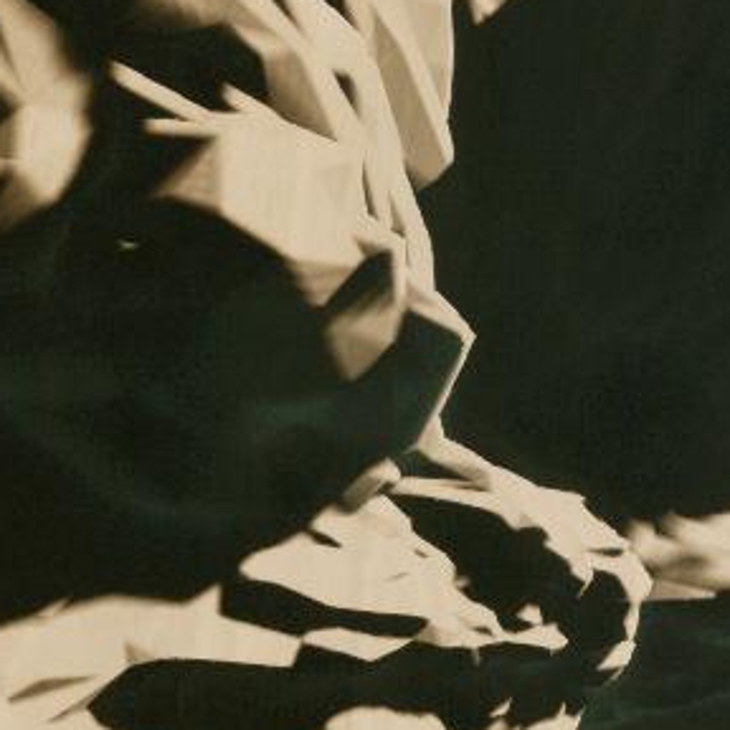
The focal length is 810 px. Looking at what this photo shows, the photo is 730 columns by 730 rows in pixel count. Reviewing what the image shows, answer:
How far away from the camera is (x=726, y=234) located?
851 inches

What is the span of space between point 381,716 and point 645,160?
50.5 feet

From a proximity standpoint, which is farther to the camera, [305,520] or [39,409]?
[305,520]

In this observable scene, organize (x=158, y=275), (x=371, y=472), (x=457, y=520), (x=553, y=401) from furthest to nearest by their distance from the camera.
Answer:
1. (x=553, y=401)
2. (x=457, y=520)
3. (x=371, y=472)
4. (x=158, y=275)

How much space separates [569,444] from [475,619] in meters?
8.99

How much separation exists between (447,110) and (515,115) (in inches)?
122

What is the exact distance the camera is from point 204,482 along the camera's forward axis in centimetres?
1077

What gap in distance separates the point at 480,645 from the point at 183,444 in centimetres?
754

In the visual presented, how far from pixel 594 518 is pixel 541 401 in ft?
16.4

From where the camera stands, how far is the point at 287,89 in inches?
392

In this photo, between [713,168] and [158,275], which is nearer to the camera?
[158,275]

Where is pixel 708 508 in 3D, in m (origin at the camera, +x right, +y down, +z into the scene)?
(9.74, 4.09, 21.61)

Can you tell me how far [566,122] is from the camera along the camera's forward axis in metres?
20.3

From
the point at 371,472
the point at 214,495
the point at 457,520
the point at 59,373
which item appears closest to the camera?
the point at 59,373

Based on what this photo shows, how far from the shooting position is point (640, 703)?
79.6 ft

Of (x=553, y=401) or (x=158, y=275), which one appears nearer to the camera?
(x=158, y=275)

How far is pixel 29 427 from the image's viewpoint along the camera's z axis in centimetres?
1019

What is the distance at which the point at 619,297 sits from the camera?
2232 cm

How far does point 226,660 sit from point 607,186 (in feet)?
52.2

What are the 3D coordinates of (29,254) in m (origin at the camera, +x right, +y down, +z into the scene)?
(-3.37, -1.04, 9.02)

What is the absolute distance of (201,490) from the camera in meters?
10.8

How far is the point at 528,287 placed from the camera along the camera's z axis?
21.8 meters

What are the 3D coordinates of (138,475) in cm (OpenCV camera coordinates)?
(-271, 142, 1018)
